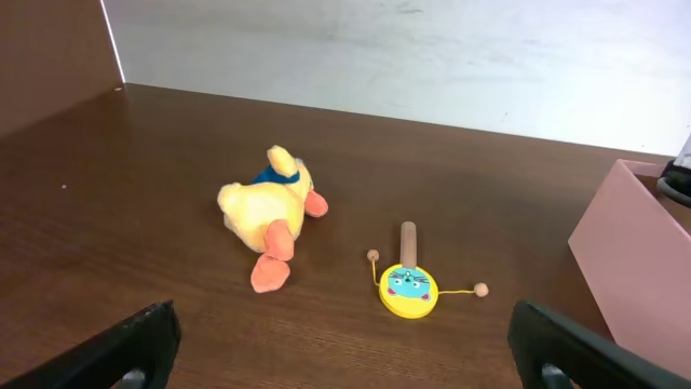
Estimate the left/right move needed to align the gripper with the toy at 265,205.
Left: 7.1 cm.
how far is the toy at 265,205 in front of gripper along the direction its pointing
19.9 cm.
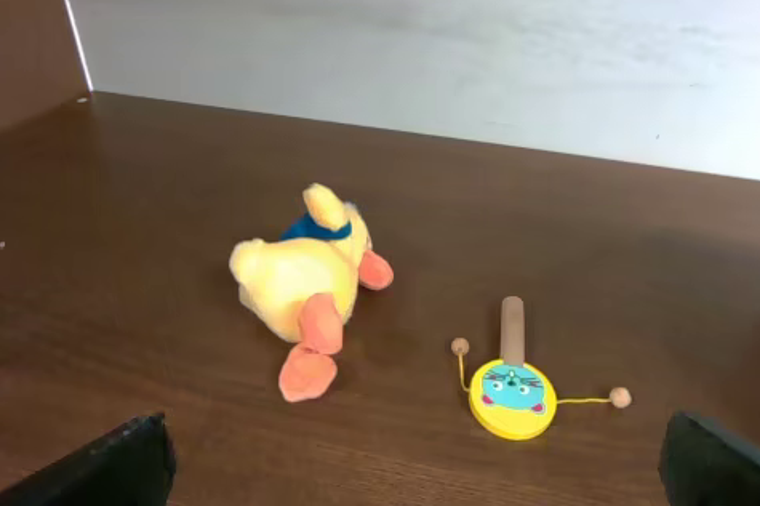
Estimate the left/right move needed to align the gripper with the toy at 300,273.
Left: 7.1 cm.
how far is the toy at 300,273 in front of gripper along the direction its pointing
19.9 cm.
